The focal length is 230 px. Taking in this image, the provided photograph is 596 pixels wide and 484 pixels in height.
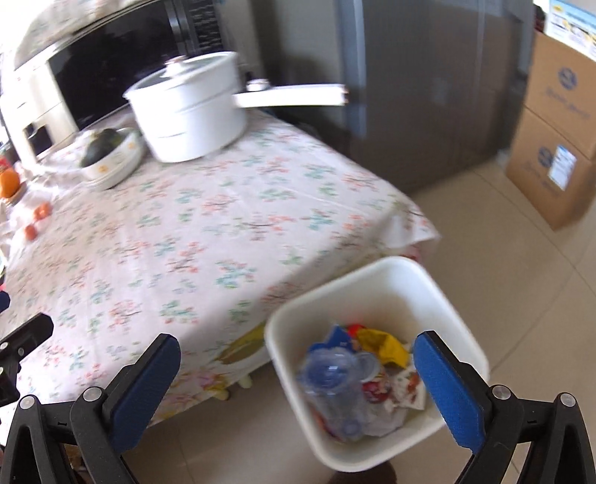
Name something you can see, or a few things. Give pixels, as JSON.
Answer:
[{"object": "square white plastic bin", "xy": [376, 372]}, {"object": "crumpled clear plastic bottle", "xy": [332, 387]}]

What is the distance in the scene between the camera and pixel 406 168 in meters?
0.661

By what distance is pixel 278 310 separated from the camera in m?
0.319

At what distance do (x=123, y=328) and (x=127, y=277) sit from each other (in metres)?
0.087

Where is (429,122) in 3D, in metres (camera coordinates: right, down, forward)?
(0.351, -0.344, 0.586)

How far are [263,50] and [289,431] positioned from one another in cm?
107.5

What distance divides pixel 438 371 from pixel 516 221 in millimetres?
902

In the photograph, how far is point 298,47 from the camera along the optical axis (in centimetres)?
53.9

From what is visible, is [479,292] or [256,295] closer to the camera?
[256,295]

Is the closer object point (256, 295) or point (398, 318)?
point (256, 295)

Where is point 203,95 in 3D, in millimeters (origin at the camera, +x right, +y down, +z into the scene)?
(-171, -277, 388)

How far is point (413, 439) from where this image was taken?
0.692 ft

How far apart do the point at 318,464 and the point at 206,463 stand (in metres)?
0.225

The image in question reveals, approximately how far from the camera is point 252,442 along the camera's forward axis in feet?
1.338

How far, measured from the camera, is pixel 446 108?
578 mm

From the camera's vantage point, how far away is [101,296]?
31.4 centimetres

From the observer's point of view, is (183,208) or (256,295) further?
(183,208)

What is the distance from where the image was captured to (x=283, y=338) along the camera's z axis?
0.324 m
